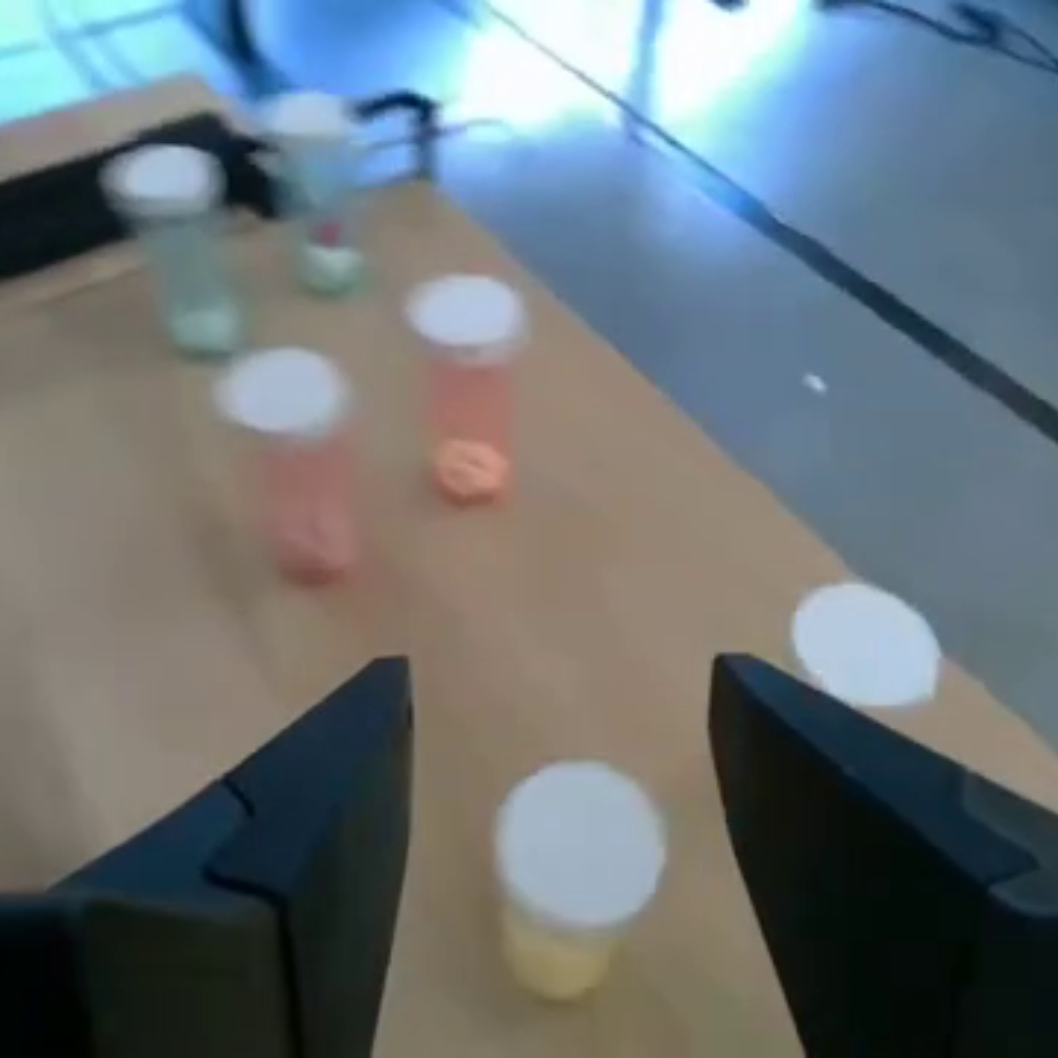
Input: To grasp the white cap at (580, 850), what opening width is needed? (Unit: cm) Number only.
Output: 2.6
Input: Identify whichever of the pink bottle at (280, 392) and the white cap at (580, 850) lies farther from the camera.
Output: pink bottle
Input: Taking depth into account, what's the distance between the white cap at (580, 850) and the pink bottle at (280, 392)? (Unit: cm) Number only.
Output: 12.0
